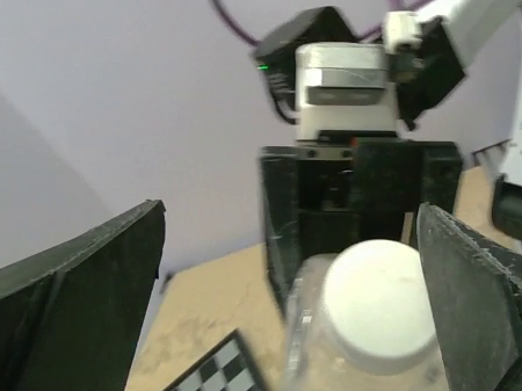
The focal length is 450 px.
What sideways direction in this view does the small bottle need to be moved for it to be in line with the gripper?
left
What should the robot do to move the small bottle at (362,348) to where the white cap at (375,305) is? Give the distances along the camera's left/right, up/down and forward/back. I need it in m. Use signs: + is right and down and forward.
[+0.005, -0.011, +0.006]
